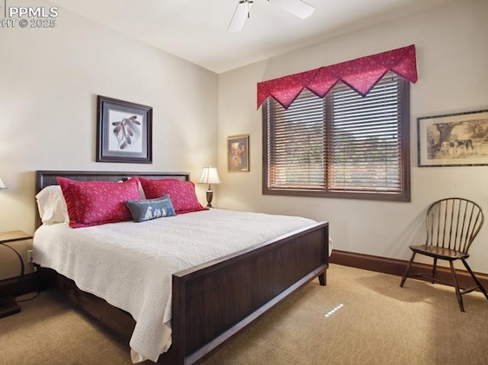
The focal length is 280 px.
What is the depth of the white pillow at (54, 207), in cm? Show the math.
Edges: (47, 186), (56, 223)
Physical size: about 34.2 cm
Apparent size = sqrt((56 - 47)^2 + (223 - 186)^2) = 38 px
Distance = focal length * physical size / apparent size = 280 * 34.2 / 38 = 252.0 cm
